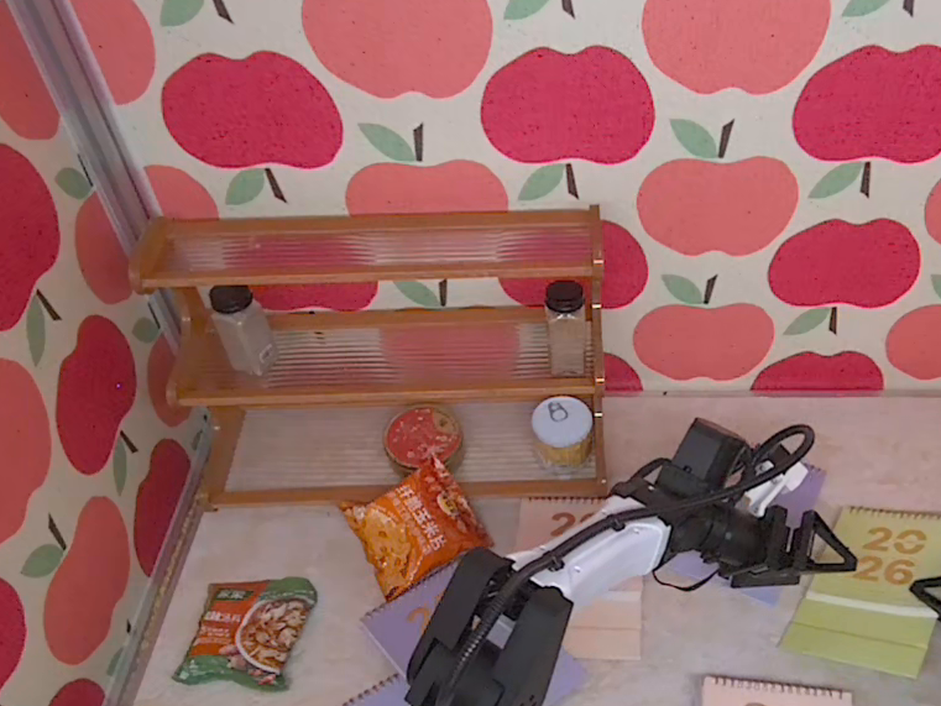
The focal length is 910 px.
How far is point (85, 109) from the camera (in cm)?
92.6
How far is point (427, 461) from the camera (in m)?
1.081
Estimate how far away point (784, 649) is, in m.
0.990
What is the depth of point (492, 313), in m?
1.150
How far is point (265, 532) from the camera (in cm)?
110.0
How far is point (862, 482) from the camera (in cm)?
114.0
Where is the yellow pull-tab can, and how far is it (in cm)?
(560, 424), 111.7 cm
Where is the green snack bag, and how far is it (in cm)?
(252, 631), 98.0 cm
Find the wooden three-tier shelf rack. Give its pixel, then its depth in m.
(324, 356), 1.169 m
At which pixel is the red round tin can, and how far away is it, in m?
(417, 432), 1.135 m
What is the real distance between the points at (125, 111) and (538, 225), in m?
0.454
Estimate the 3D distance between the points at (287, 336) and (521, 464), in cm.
34.6
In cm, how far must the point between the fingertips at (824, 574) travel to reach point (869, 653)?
9.7
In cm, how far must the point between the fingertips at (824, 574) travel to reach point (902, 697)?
15.1
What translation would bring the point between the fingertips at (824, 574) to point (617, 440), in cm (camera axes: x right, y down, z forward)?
-21.9, -15.3, 21.1
